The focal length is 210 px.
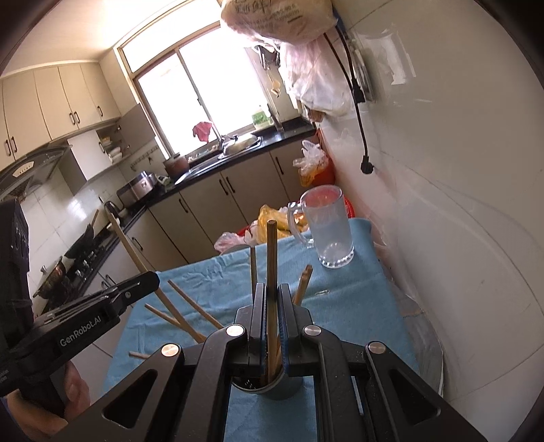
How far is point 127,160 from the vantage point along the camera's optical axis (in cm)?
174.8

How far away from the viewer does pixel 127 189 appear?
137.8 cm

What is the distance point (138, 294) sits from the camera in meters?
0.138

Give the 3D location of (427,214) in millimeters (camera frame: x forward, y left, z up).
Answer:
(304, -296, 39)

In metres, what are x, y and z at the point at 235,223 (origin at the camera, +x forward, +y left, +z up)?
(1.601, 0.253, 0.096)

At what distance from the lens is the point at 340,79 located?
0.377m

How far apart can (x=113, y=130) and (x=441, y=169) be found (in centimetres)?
248.8

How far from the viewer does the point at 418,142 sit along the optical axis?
0.250 m

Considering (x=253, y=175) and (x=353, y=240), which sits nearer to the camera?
(x=353, y=240)

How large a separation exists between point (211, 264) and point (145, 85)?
6.802 ft

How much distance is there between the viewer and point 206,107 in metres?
1.590

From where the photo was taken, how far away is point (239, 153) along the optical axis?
1.359 metres

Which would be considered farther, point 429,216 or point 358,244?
point 358,244

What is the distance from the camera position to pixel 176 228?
163.5cm

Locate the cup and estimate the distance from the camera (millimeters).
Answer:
(272,389), 197 millimeters

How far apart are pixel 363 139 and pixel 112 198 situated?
7.140ft

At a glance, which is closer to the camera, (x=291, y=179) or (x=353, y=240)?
(x=353, y=240)

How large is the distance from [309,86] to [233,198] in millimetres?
1108
